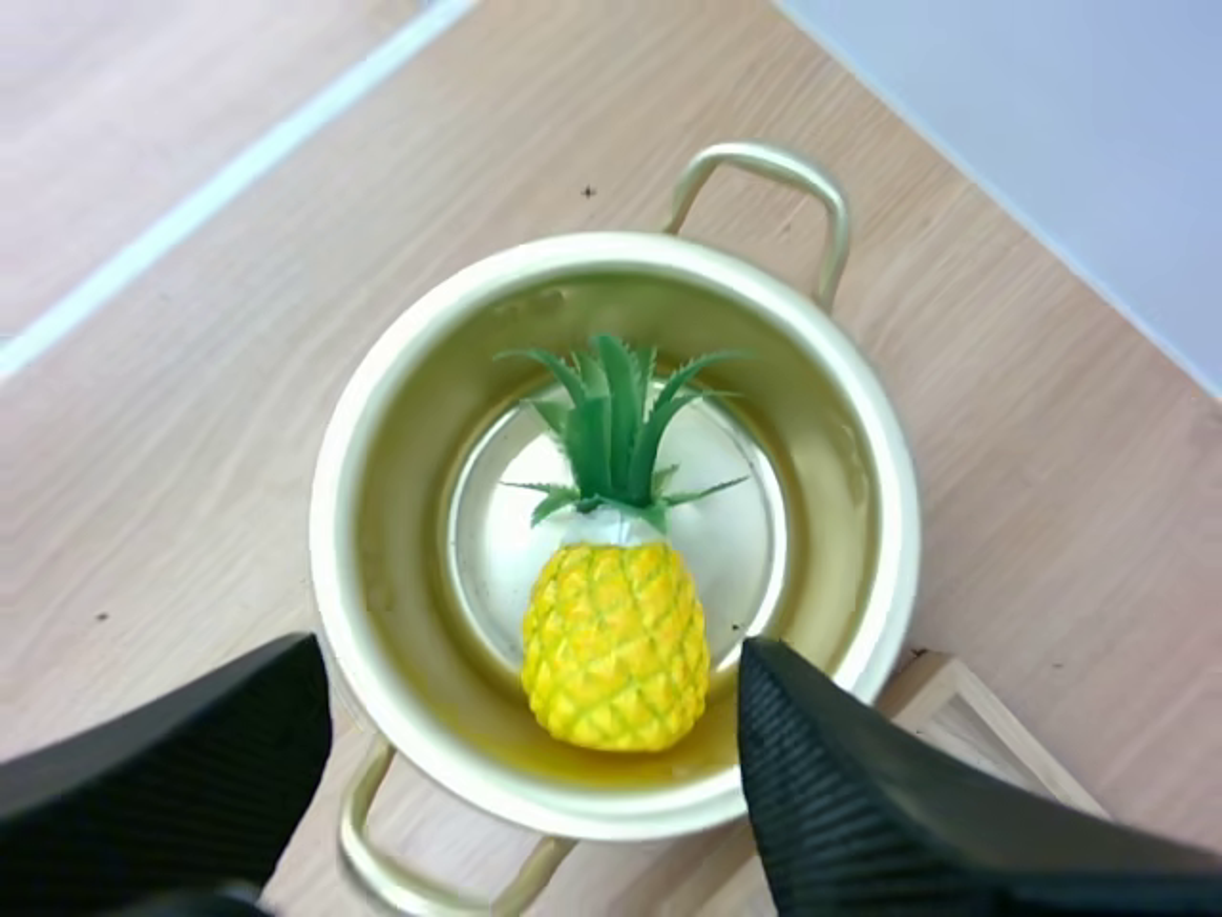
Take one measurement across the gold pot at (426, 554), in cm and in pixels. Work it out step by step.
Real size ≈ 16.3 cm
Edges: (521, 246), (672, 835)
Size in pixels = sqrt((672 - 521)^2 + (835 - 246)^2) = 608 px
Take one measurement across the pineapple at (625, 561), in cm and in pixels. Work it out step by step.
Real size ≈ 11.6 cm
Edges: (620, 749), (632, 350)
Size in pixels = sqrt((632 - 620)^2 + (749 - 350)^2) = 399 px
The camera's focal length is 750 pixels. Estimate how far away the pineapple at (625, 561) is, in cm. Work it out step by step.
Depth = focal length * real size / size in pixels = 750 * 11.6 / 399 = 21.8 cm
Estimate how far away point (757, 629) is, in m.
0.257
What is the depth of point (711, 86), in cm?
30.4
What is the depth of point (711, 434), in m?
0.270
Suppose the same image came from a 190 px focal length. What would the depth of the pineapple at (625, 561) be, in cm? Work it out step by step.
Depth = focal length * real size / size in pixels = 190 * 11.6 / 399 = 5.5 cm
